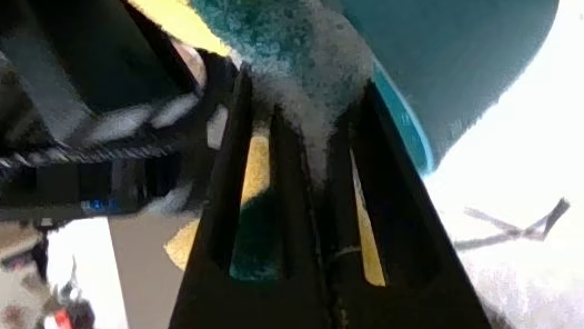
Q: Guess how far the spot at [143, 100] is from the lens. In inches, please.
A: 7.8 in.
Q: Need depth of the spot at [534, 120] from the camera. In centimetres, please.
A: 30.9 cm.
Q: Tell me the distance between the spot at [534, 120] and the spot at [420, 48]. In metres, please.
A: 0.214 m.
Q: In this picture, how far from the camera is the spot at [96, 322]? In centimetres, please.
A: 207.9 cm.
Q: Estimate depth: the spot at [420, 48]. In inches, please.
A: 4.4 in.
